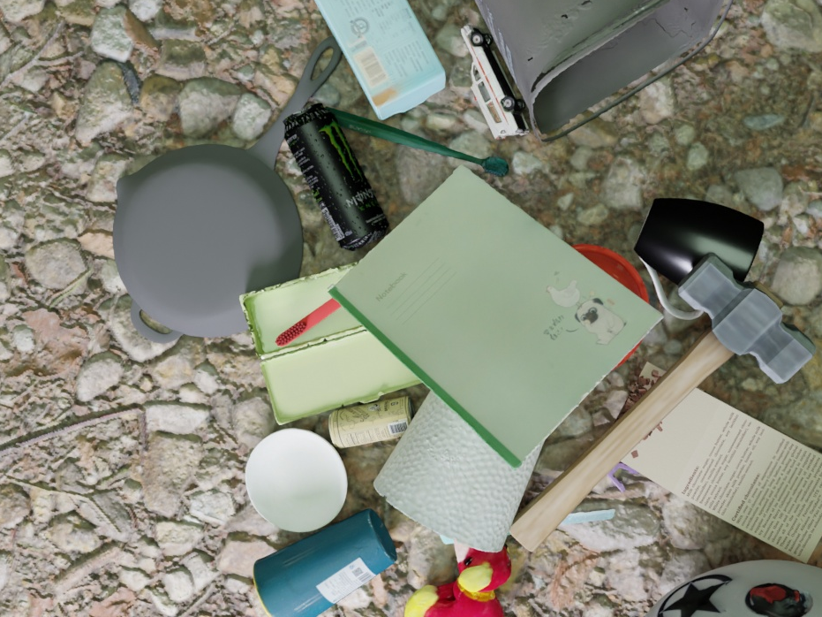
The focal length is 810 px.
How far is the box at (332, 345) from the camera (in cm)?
79.1
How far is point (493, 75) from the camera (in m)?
0.764
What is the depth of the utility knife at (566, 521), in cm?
80.7
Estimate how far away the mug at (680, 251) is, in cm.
76.4
